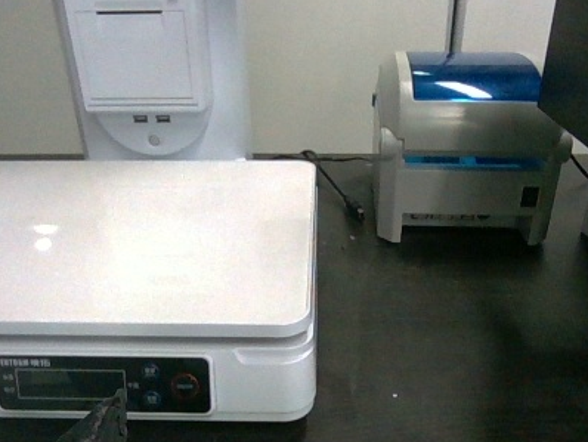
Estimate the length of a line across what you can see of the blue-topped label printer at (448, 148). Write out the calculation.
True size ~ 18.5 cm
Edges: (376, 147), (571, 150)
Size in the image = sqrt((571 - 376)**2 + (150 - 147)**2) = 195 px
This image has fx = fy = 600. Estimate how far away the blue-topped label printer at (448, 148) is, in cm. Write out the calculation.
Distance = focal length * true size / size in the image = 600 * 18.5 / 195 = 56.9 cm
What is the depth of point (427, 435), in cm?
38.5
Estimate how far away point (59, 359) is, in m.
0.349
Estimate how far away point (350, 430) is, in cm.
38.9
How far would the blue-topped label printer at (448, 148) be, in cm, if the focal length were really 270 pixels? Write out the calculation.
Distance = focal length * true size / size in the image = 270 * 18.5 / 195 = 25.6 cm
